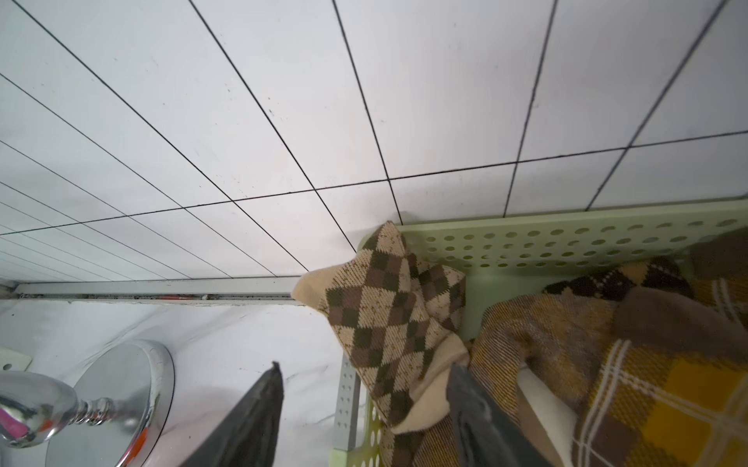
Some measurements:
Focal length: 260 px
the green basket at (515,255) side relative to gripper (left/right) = Right.
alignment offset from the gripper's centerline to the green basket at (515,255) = Right by 0.129 m / down by 0.028 m.
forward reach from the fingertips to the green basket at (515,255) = 0.131 m.
